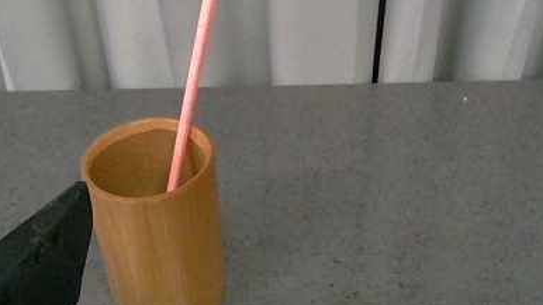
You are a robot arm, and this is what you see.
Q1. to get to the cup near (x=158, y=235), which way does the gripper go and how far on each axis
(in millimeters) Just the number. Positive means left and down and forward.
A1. (71, 172, 156)

